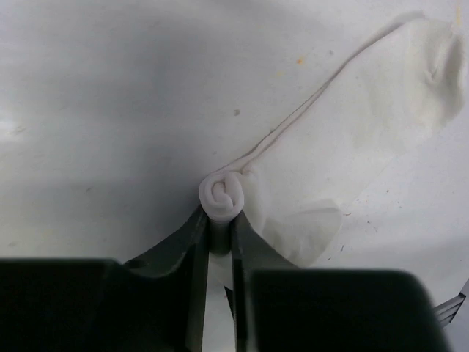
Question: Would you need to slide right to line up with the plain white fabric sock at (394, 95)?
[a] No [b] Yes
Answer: [b]

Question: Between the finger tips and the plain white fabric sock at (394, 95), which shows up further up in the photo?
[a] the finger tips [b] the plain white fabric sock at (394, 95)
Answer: [b]

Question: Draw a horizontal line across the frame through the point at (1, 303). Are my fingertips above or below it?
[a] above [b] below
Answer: [a]

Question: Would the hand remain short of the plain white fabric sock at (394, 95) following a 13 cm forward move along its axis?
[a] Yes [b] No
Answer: [b]

